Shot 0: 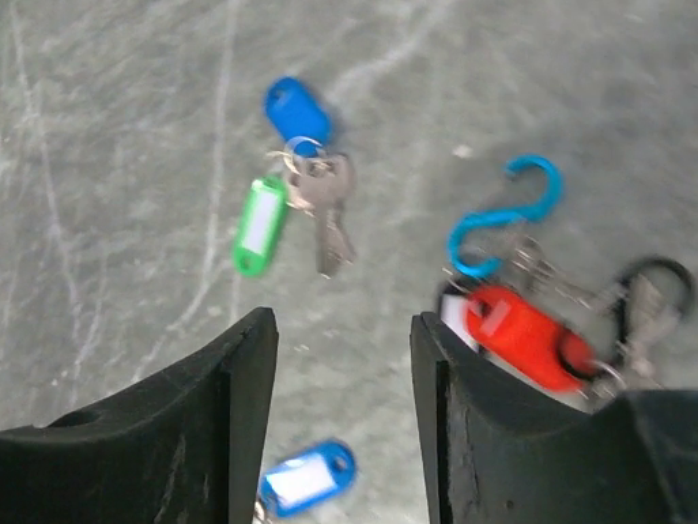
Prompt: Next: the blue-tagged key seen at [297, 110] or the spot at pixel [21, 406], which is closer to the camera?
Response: the blue-tagged key seen at [297, 110]

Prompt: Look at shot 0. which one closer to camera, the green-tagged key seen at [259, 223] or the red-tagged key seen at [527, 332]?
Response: the red-tagged key

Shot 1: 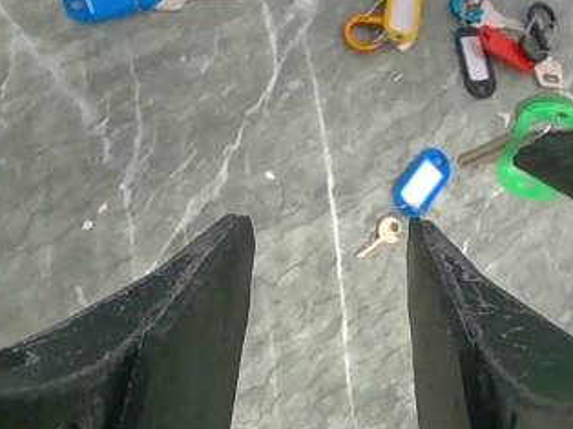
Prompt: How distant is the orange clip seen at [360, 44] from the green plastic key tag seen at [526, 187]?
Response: 8.2 inches

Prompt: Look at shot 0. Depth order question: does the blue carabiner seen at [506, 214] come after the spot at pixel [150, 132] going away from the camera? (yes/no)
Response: no

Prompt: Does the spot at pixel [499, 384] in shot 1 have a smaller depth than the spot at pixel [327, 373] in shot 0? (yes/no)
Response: yes

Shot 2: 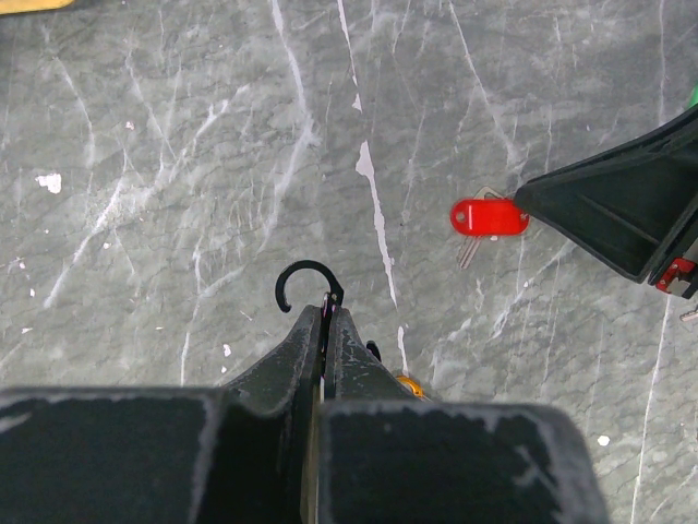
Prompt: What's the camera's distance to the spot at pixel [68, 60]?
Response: 9.5 inches

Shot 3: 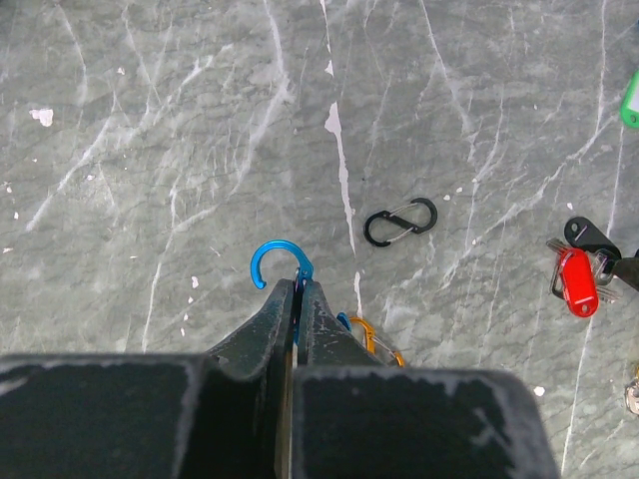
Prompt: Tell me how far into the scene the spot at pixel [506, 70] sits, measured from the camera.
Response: 11.0 inches

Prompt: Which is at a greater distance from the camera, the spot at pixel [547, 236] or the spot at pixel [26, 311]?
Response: the spot at pixel [547, 236]

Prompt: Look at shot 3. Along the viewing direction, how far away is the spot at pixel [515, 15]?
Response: 11.2 inches

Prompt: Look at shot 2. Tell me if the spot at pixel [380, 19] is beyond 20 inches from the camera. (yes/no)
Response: no

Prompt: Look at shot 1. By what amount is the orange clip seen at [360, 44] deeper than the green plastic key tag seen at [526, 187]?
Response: 7.3 inches

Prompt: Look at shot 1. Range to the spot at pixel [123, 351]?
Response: 3.3 inches

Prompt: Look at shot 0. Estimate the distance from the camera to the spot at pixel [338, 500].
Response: 9.0 inches

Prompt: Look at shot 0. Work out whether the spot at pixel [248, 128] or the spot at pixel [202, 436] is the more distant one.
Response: the spot at pixel [248, 128]

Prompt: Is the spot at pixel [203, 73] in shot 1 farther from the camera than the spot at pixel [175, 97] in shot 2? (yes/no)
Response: yes

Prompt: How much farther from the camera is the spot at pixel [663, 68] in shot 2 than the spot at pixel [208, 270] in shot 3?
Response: 1.7 inches

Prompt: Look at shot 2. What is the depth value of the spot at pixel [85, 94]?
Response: 9.5 inches

